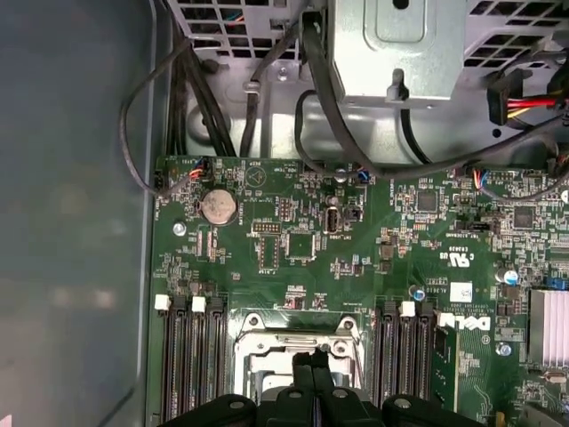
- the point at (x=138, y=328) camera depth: 7.9 in
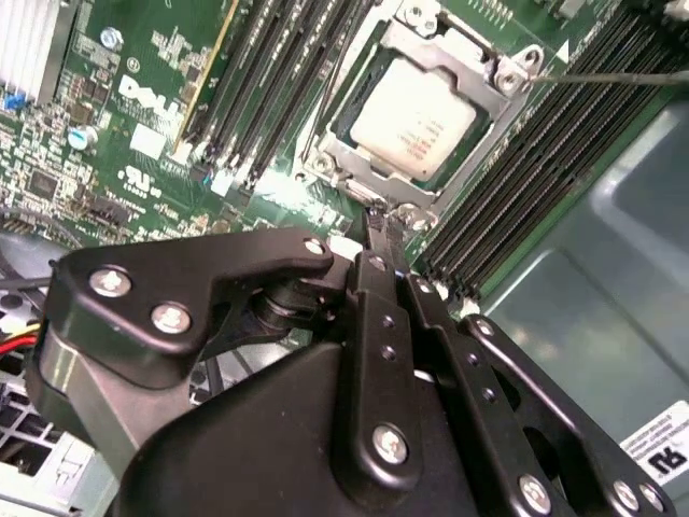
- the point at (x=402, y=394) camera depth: 3.0 in
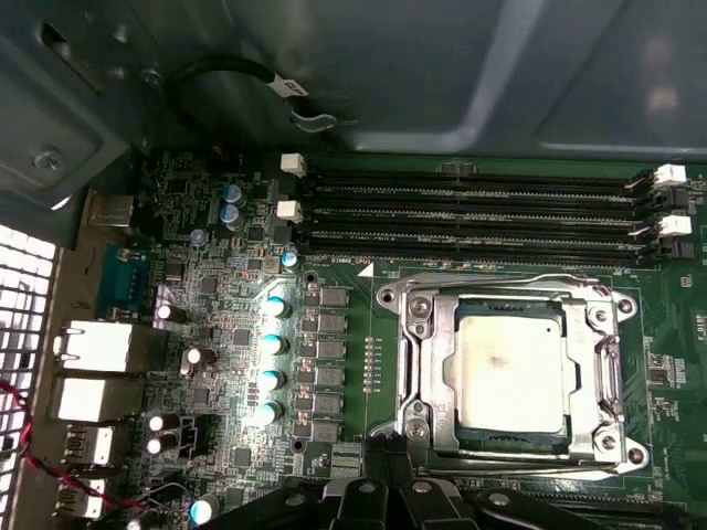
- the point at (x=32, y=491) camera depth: 5.6 in
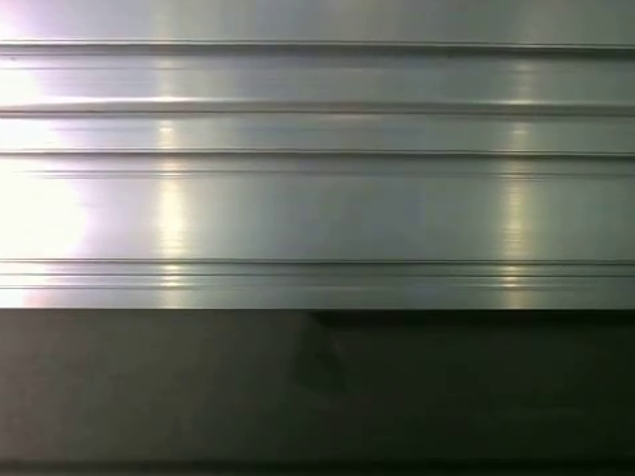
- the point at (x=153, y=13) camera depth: 7.9 in
